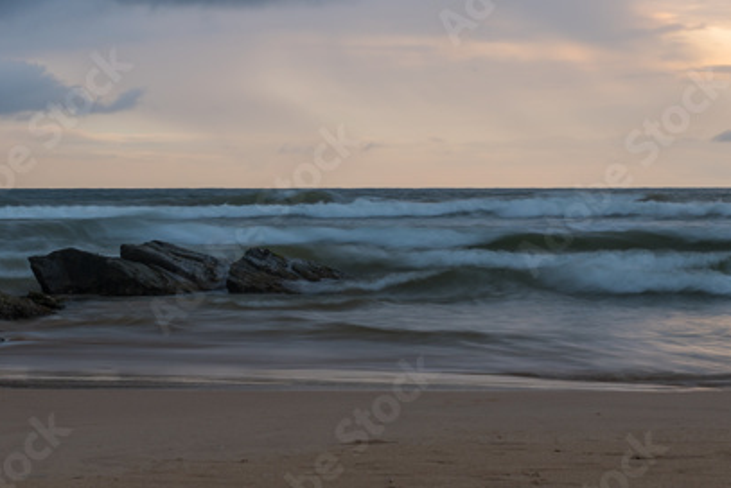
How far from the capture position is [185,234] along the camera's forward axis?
36374 millimetres

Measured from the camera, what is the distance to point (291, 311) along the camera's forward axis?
17787 millimetres

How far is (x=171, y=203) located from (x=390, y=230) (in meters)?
35.2

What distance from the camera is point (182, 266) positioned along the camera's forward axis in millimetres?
21726

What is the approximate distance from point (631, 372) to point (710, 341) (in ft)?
9.65

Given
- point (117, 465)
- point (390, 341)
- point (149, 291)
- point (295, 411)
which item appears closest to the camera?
point (117, 465)

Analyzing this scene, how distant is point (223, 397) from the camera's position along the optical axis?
9.48m

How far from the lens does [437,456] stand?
6.77 metres

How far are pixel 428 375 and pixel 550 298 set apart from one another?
9.00 metres

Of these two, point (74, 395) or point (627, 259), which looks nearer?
point (74, 395)

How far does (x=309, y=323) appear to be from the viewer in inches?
633

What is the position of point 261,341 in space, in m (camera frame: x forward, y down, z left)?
(14.28, 1.15, 1.20)

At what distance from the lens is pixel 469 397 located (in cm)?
929

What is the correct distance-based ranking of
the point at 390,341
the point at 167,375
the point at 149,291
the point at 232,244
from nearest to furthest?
the point at 167,375, the point at 390,341, the point at 149,291, the point at 232,244

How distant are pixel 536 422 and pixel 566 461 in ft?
4.81

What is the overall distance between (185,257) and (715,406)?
14654 mm

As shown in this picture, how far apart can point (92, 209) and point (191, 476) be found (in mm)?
57088

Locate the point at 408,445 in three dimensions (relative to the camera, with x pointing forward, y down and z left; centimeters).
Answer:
(716, 119, -26)

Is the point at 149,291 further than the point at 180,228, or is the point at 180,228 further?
the point at 180,228

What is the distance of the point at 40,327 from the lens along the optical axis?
16.2 metres

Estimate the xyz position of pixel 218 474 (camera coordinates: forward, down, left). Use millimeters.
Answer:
(6289, 1185, 750)

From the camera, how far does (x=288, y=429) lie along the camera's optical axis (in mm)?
7744
